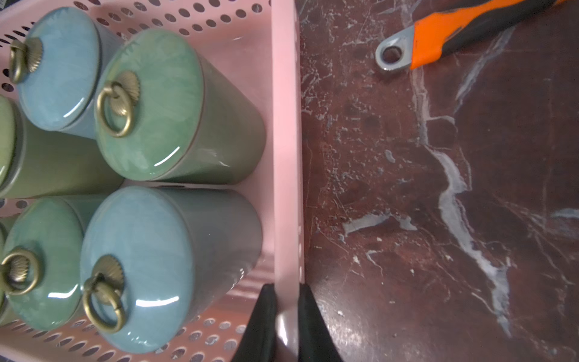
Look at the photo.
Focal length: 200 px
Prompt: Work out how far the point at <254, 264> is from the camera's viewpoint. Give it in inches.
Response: 6.7 inches

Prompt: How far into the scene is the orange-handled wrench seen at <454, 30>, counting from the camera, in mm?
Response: 130 millimeters

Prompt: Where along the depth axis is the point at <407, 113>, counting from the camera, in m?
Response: 0.149 meters

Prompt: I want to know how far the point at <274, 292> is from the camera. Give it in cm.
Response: 8.6 centimeters

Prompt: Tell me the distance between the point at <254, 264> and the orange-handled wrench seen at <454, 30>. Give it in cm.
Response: 20.9 centimeters

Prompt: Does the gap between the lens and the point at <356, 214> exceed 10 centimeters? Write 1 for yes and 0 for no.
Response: 1

